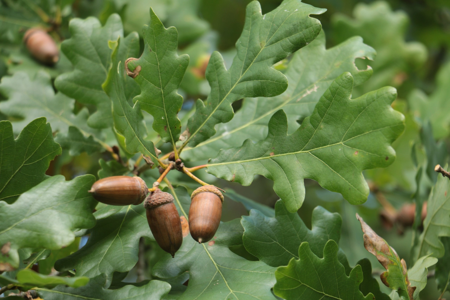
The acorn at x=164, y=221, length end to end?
0.031 metres
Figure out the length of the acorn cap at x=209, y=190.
0.014 metres
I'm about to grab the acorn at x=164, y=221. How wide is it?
0.014 metres
